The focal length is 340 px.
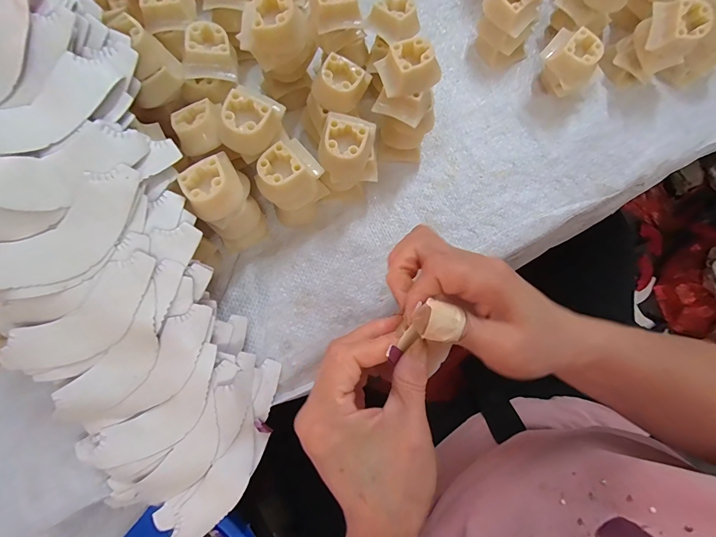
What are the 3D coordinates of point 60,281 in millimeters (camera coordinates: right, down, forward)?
(-187, 8, 213)

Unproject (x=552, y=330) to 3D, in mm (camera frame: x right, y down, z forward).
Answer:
(107, 34, 186)

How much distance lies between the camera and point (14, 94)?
20.6cm

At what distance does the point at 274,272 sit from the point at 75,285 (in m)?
0.131

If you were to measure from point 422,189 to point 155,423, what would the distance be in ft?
0.931

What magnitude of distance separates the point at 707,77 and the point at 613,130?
112 millimetres

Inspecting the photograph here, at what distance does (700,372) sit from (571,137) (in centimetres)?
21.2

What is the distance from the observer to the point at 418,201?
0.304m

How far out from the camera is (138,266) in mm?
222

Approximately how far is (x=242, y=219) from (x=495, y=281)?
18.3cm

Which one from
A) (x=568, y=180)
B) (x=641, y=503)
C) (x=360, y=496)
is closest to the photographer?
(x=360, y=496)

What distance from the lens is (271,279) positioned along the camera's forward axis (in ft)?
0.937

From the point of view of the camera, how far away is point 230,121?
0.230m

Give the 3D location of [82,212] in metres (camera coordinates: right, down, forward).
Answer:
(-0.172, -0.035, 0.212)

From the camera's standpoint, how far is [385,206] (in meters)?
0.303

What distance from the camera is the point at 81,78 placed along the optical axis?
0.689 feet

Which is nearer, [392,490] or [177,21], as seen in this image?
[392,490]

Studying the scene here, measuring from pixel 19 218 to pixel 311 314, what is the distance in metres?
0.196

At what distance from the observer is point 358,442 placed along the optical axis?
16.6 centimetres

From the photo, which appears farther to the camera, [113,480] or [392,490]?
[113,480]

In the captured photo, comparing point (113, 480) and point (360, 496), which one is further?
point (113, 480)

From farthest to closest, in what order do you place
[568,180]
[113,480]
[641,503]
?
1. [568,180]
2. [113,480]
3. [641,503]

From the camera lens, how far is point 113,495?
0.825 ft
